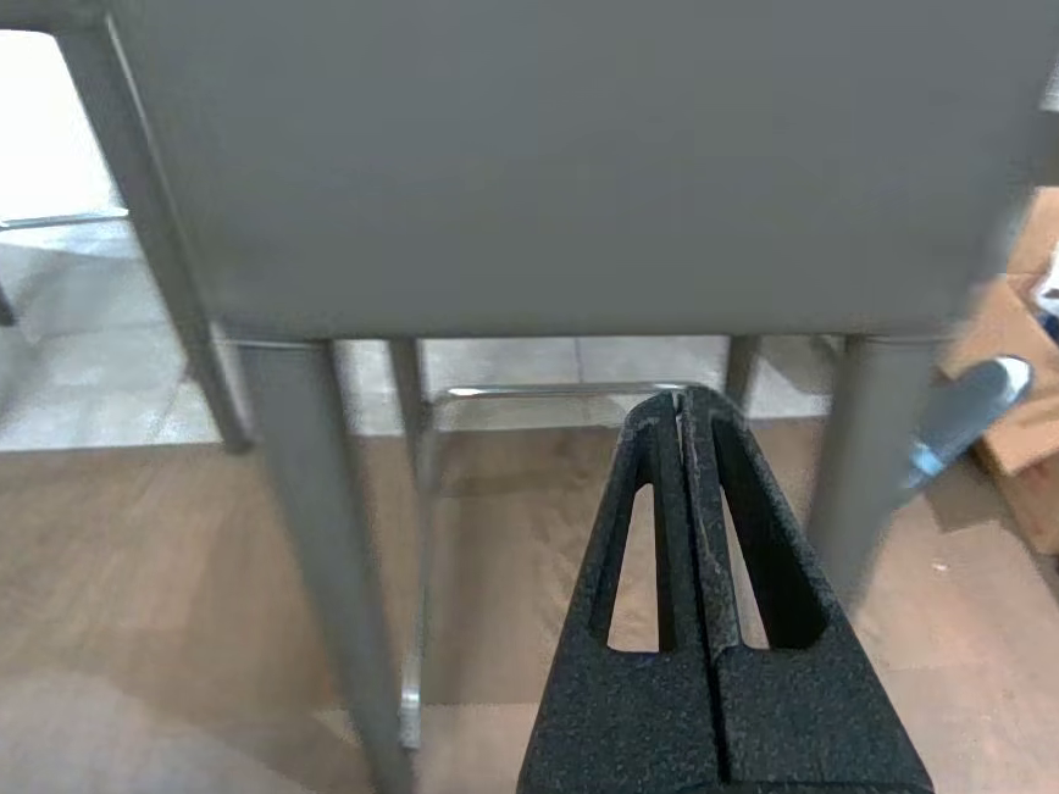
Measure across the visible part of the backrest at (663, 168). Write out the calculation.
Real size ≈ 36.1 cm
Edge pixels: (162, 168), (1030, 168)
Size in the image = 1030 - 162 = 868 px
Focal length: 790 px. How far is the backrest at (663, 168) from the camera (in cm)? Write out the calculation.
Depth = focal length · real size / size in the image = 790 · 36.1 / 868 = 32.9 cm
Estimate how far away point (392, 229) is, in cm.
33.3
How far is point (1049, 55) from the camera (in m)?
0.308
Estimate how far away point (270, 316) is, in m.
0.358
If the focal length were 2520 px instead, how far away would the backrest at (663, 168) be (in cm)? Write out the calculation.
Depth = focal length · real size / size in the image = 2520 · 36.1 / 868 = 104.8 cm
